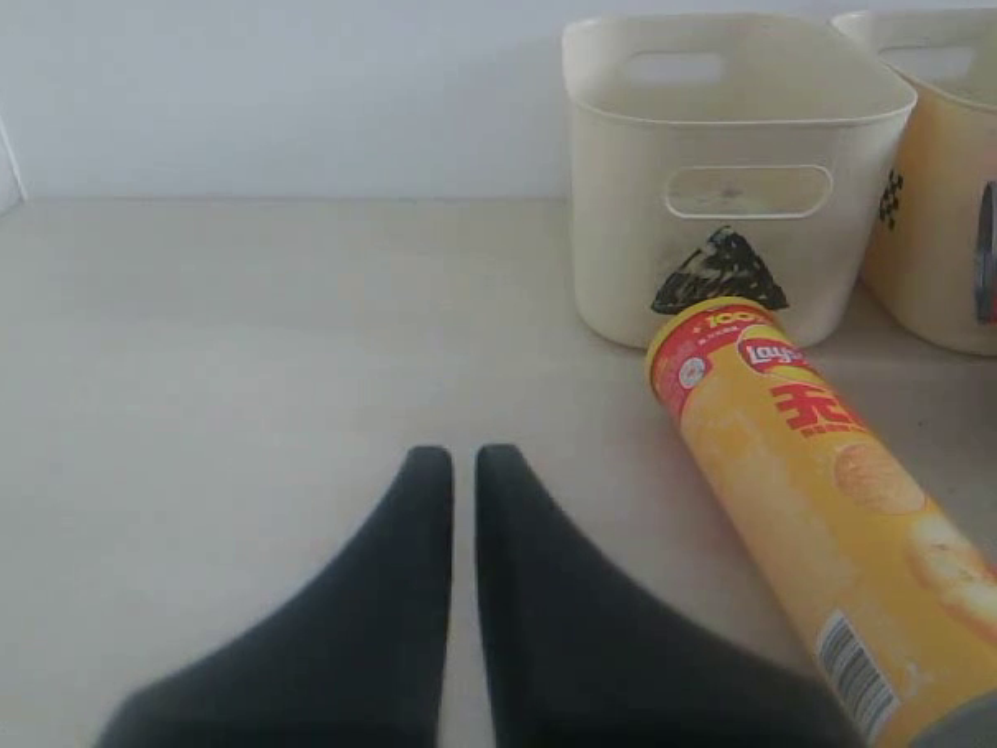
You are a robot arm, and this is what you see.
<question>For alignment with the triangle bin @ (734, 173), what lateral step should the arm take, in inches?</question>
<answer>Right by 5 inches</answer>
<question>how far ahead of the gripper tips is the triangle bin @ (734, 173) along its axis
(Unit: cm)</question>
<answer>32 centimetres</answer>
